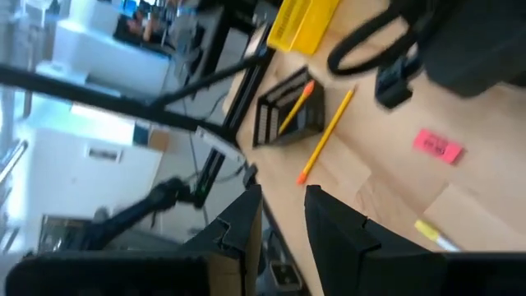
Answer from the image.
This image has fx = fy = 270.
Going 30 cm along the direction the fingers point: short of the pink eraser located at (445, 149) still? Reply YES or NO. NO
In order to align with the pink eraser located at (445, 149), should the arm translate left or right? Right
